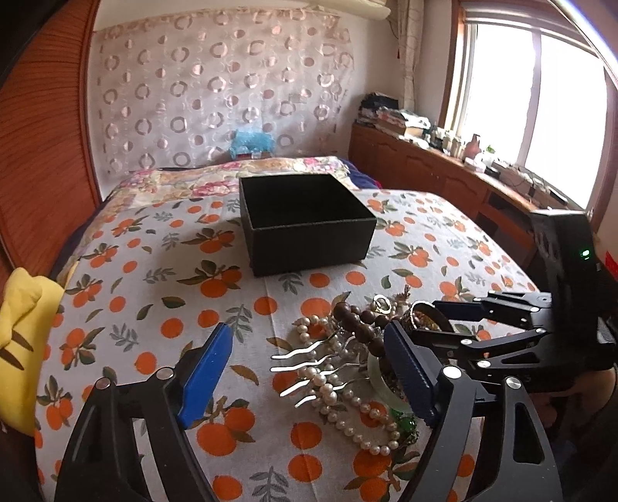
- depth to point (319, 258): 24.0 centimeters.
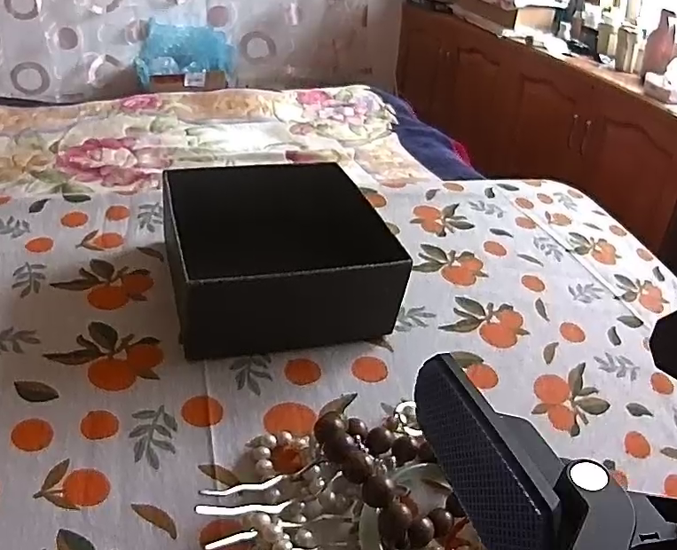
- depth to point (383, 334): 33.1 centimeters.
